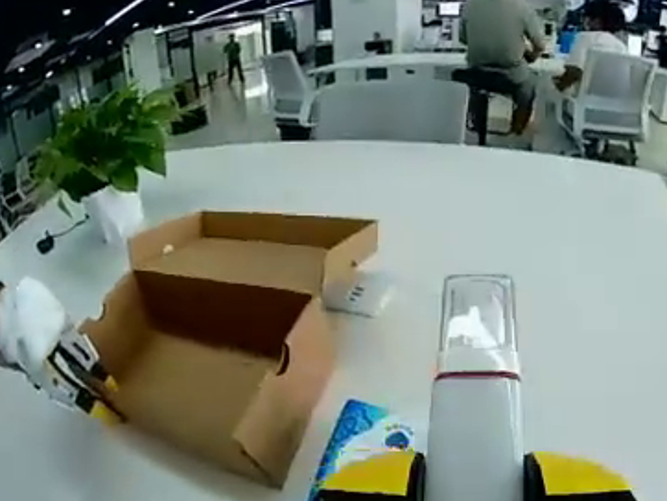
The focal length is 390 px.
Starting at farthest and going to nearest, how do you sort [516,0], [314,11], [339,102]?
[314,11]
[516,0]
[339,102]

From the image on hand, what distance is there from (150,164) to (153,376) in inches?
20.56

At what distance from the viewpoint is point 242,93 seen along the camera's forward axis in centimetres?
571.4

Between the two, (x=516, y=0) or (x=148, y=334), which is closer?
(x=148, y=334)

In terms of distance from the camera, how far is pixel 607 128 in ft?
5.688

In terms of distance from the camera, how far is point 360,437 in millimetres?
248

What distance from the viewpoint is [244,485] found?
298 mm

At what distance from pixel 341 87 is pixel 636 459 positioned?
1103mm

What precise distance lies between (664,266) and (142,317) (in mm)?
741

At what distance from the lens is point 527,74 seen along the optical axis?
2102mm

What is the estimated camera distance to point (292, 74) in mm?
2446

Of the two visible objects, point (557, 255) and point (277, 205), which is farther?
point (277, 205)

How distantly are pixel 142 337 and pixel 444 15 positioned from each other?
19.270 ft

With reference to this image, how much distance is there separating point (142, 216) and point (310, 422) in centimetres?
77.8

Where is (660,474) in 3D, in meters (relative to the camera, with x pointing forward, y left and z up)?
(0.195, -0.255, -0.187)

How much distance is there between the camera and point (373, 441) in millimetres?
243

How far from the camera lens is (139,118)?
2.343 ft

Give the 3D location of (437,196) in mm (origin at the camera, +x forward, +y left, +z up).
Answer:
(687, -186, 100)

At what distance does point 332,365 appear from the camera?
38.7cm

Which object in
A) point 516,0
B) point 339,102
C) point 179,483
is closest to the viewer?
point 179,483

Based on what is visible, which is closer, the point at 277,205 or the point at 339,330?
the point at 339,330

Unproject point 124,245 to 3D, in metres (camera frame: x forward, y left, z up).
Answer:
(0.786, 0.477, 0.020)

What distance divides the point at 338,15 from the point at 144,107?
507.9cm
